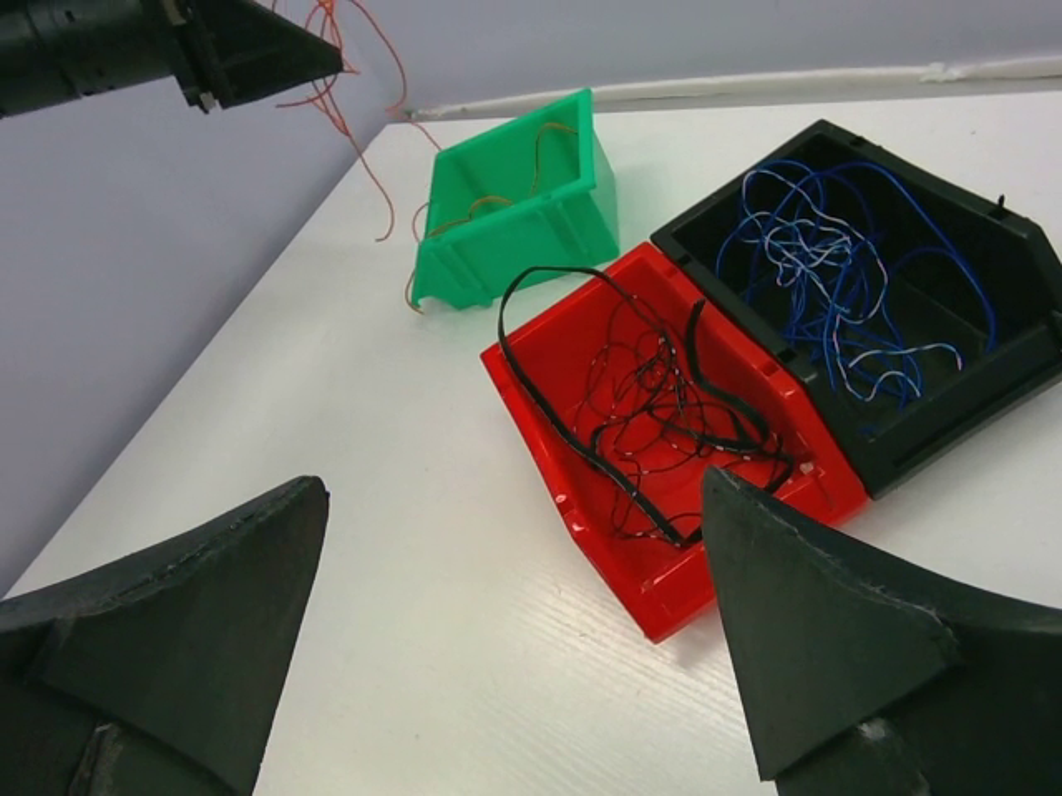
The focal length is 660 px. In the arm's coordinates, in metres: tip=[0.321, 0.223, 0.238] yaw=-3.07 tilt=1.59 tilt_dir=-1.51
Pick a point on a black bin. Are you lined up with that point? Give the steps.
Black bin: pixel (935, 305)
Spot straight below the gripper: (732, 723)
Error right in the image ≈ 0.155 m
Error up in the image ≈ 0.190 m
Image right, in the arm's axes = (cos(yaw), sin(yaw)) = (cos(-3.07), sin(-3.07)) = (-0.997, -0.072)
Image up, in the arm's axes = (-sin(yaw), cos(yaw)) = (0.072, -0.997)
Move = error right · image right + error up · image up = 0.155 · (-0.997, -0.072) + 0.190 · (0.072, -0.997) = (-0.141, -0.201) m
Target = tip + move = (0.321, 0.223) + (-0.141, -0.201) = (0.180, 0.022) m
Length of the move = √((-0.141)² + (-0.201)²) = 0.246 m
Lined up (within 0.02 m)? 0.246 ≥ 0.02, so no
